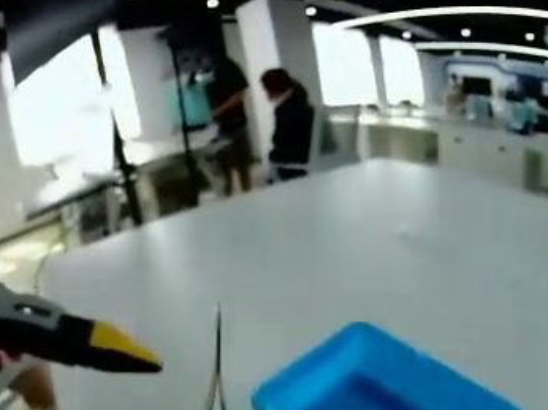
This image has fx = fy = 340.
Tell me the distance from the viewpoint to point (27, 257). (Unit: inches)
102.0 in
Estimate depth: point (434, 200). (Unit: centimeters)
74.3 cm
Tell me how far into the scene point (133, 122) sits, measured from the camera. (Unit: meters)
3.818 m
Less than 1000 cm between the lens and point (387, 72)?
yes
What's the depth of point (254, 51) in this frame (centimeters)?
390.9 cm
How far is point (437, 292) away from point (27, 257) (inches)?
134.1 in
